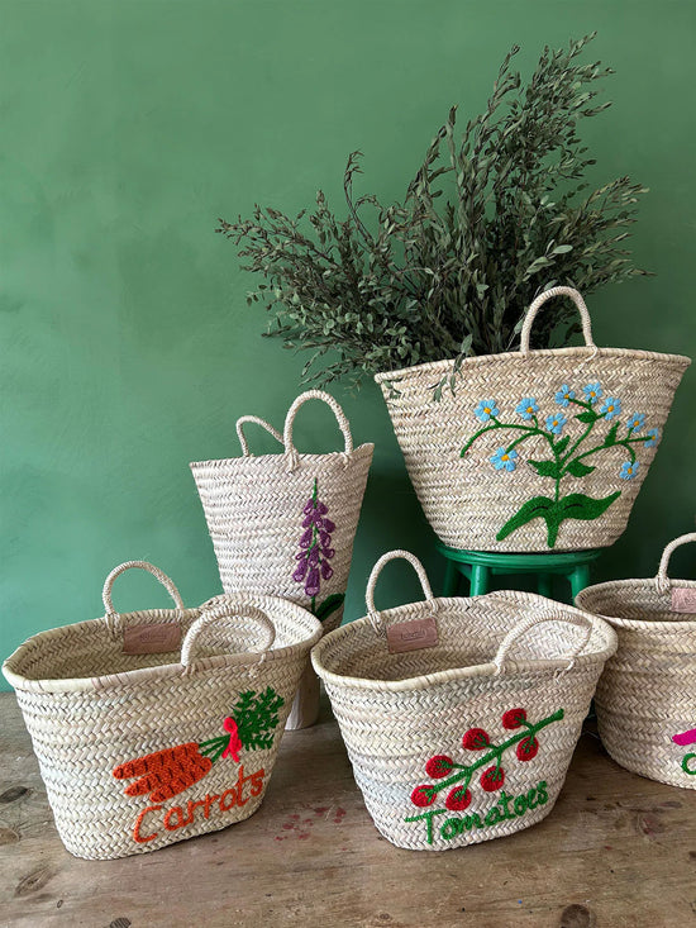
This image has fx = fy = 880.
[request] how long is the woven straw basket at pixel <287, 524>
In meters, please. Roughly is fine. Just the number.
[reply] 0.5
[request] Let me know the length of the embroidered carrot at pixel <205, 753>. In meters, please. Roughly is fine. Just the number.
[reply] 0.2
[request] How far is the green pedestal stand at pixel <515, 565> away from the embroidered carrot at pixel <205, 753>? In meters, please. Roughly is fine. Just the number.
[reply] 0.6
